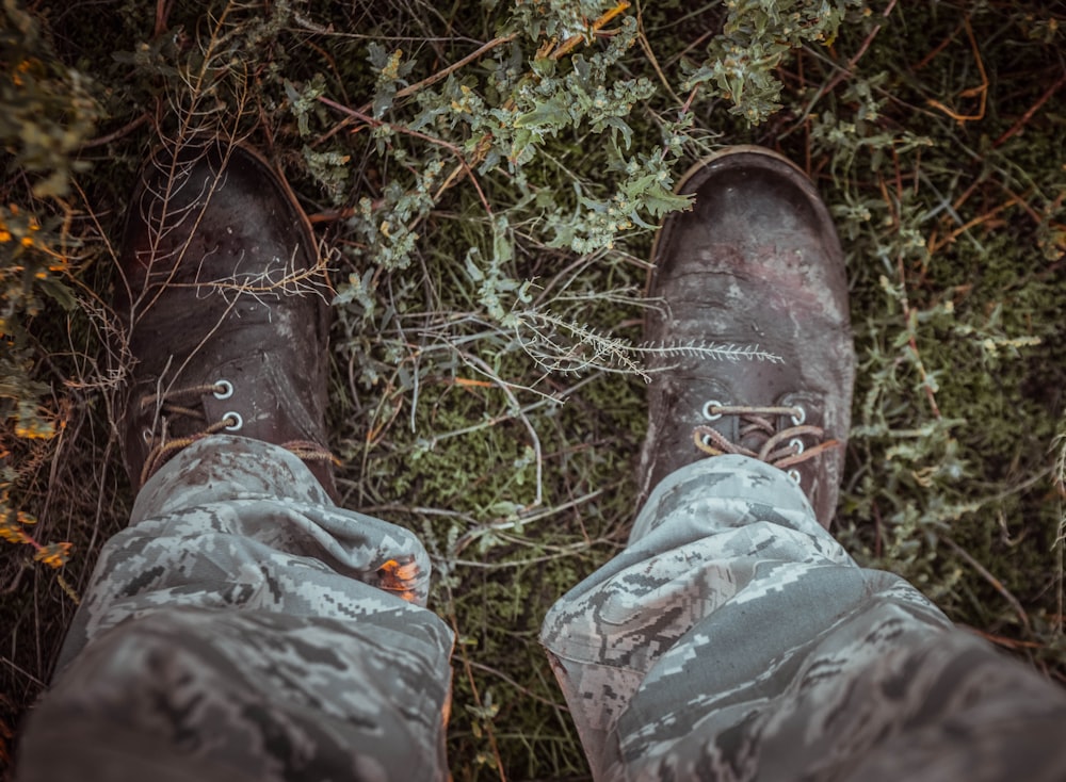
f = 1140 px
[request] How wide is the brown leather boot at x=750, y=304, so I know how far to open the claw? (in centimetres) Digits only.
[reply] 10.6
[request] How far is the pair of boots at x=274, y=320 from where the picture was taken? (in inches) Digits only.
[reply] 22.6
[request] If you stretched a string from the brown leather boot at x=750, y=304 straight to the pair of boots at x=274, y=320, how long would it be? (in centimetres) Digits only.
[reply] 24.8
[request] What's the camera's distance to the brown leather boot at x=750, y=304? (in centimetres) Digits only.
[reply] 60.2
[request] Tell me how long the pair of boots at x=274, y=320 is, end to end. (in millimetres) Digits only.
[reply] 375
